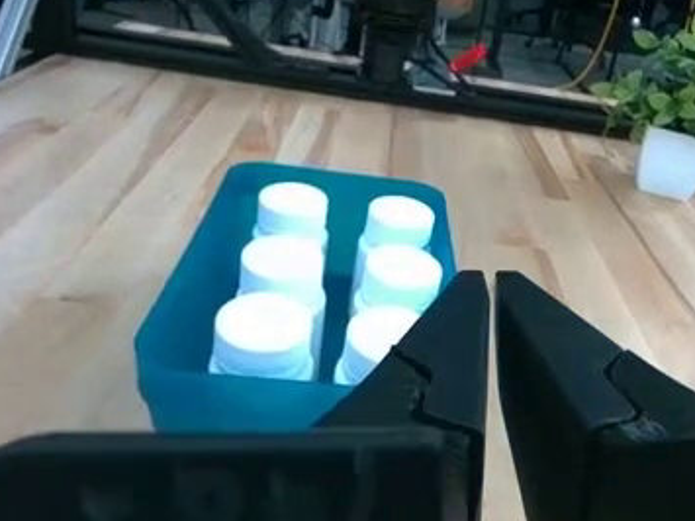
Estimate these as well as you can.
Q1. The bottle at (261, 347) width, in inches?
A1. About 1.3 in, judging by the image.

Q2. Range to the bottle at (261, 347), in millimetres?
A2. It's 218 mm away.

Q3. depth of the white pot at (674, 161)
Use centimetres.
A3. It's about 59.0 cm away.

